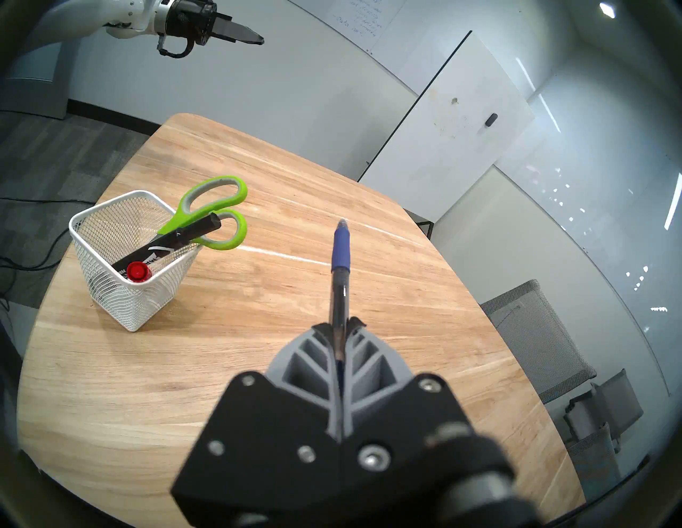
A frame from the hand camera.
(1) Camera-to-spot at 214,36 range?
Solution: Approximately 0.34 metres
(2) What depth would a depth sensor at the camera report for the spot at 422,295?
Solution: Approximately 0.69 metres
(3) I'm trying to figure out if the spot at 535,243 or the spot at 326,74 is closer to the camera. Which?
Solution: The spot at 326,74
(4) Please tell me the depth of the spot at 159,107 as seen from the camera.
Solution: Approximately 1.63 metres
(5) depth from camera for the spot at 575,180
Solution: Approximately 1.99 metres
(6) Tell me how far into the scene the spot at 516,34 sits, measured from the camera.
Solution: Approximately 1.80 metres
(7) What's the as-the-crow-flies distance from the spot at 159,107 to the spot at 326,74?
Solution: Approximately 1.24 metres
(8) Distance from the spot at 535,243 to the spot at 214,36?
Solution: Approximately 2.79 metres
